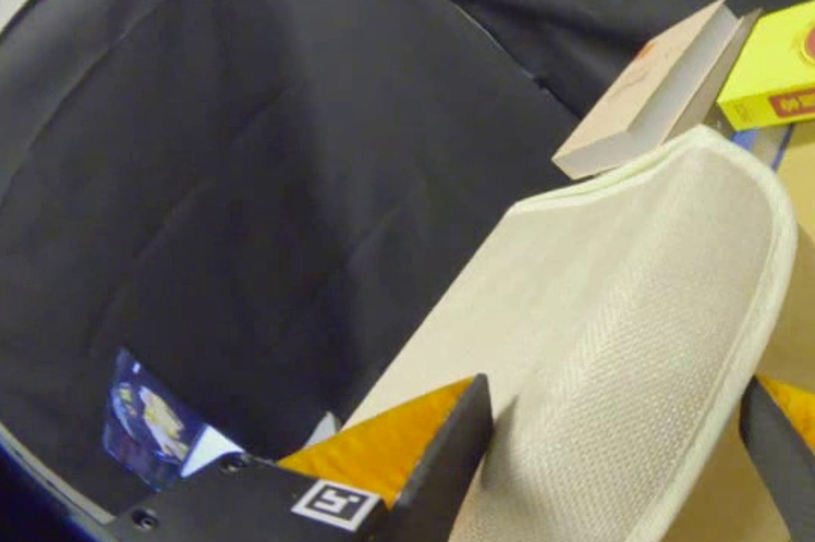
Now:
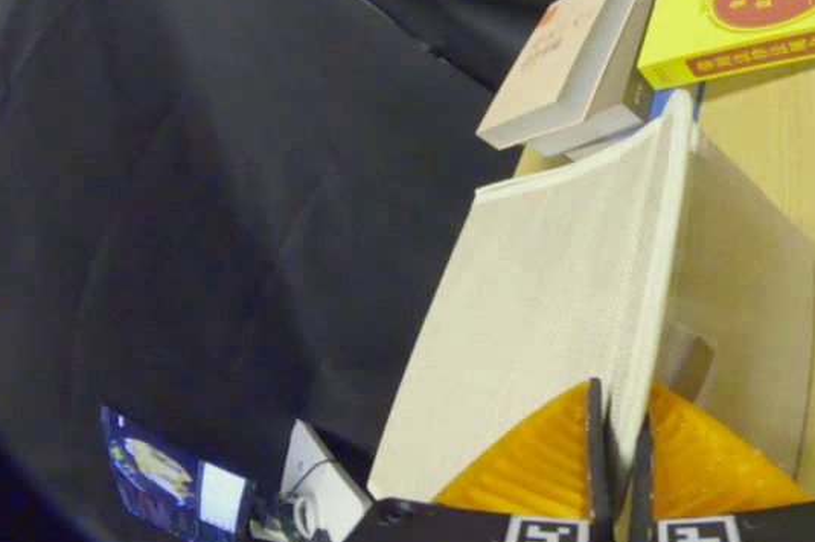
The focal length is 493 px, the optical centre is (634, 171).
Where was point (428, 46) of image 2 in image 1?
[533, 75]
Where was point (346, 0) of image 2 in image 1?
[456, 21]
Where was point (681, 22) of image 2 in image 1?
[770, 57]
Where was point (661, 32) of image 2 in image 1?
[749, 68]
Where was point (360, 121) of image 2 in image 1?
[454, 140]
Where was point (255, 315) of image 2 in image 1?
[309, 309]
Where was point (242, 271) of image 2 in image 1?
[307, 265]
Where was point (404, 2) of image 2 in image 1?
[513, 28]
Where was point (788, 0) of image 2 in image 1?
out of view
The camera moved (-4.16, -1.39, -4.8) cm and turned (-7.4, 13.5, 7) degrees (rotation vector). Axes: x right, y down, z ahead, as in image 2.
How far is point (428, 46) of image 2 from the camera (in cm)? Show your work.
Same point in image 1: (533, 75)
Lens distortion: too large to triangulate
Depth ≈ 99.9 cm
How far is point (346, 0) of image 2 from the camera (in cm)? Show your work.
Same point in image 1: (456, 21)
Lens distortion: too large to triangulate
Depth ≈ 86.6 cm
